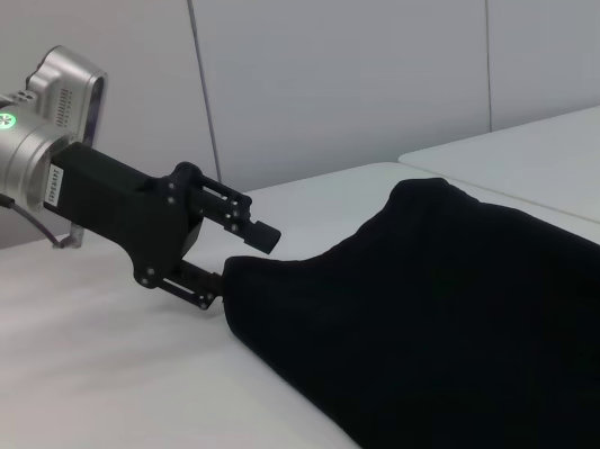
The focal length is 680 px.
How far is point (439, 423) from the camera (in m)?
0.329
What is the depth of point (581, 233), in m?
0.549
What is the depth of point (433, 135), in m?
0.943
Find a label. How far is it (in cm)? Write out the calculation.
Pixel: (56, 173)
Edges: (50, 204), (57, 168)
Apparent span = √((57 − 50)² + (204 − 168)²) = 37 px
Physical span ≈ 2.4 cm
Depth = focal length × physical span ÷ apparent span = 680 × 2.4 ÷ 37 = 44.1 cm
